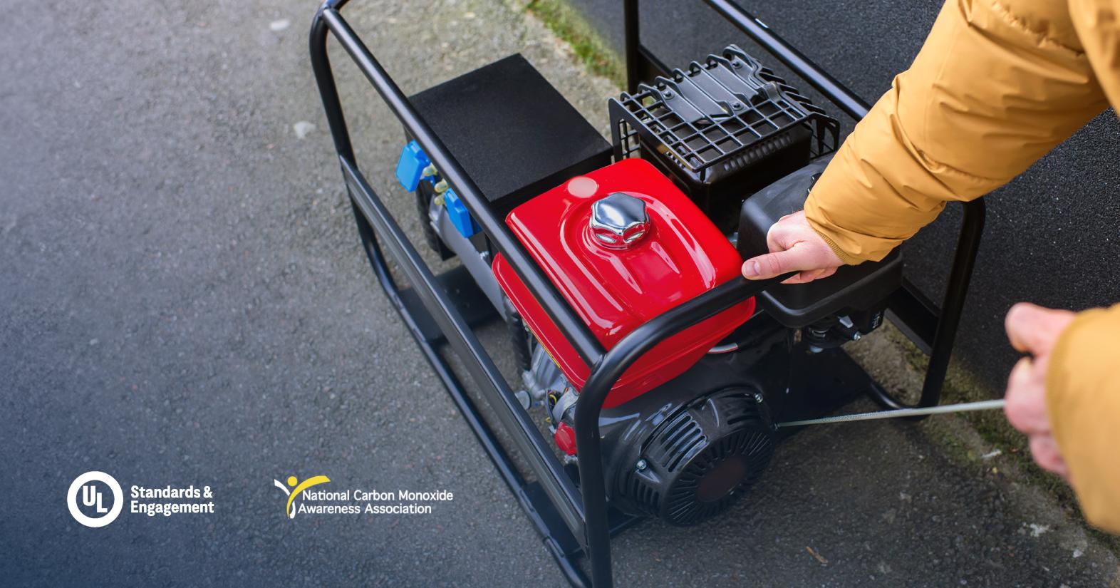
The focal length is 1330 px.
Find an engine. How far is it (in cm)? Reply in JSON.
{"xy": [662, 261], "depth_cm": 141.0}
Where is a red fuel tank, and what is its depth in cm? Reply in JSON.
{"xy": [623, 269], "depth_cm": 140.3}
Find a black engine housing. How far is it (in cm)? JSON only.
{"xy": [697, 435], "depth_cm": 149.0}
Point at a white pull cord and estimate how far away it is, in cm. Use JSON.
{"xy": [897, 413], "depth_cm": 152.6}
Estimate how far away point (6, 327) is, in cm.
211.1
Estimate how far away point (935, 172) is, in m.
1.24
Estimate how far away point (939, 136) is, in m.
1.22
